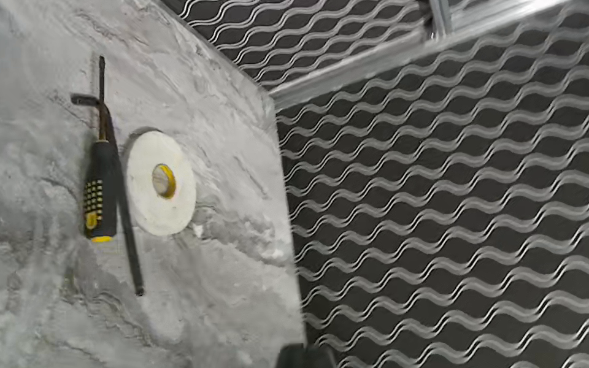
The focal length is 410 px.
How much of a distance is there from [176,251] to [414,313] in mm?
435

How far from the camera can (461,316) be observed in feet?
2.30

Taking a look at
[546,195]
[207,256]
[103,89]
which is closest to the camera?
[103,89]

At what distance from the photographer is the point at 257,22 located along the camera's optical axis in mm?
725

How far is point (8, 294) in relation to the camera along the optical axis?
1.109ft

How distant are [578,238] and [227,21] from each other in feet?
2.17

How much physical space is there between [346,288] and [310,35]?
46.3 cm

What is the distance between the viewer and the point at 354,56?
86.9cm

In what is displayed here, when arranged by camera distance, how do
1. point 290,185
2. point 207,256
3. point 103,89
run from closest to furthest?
point 103,89
point 207,256
point 290,185

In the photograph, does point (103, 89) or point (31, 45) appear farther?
point (103, 89)

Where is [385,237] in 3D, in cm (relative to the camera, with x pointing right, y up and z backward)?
(17.4, -9.0, -79.4)

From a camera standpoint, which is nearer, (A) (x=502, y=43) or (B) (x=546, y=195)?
(B) (x=546, y=195)

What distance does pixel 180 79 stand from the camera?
2.001ft

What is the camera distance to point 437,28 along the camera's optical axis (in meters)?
0.77

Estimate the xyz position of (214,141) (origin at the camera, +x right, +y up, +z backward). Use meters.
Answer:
(-0.127, 0.067, -0.657)

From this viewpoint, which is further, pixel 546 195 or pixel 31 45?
pixel 546 195

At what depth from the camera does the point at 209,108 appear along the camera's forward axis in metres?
0.66

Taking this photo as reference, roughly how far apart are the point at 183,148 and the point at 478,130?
0.53 m

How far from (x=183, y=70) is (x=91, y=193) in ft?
0.89

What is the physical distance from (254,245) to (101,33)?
37.4 cm

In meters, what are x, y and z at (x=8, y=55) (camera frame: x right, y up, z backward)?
(-0.259, 0.110, -0.371)

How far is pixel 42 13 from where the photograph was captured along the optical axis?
1.355ft

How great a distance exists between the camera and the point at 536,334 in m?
0.64
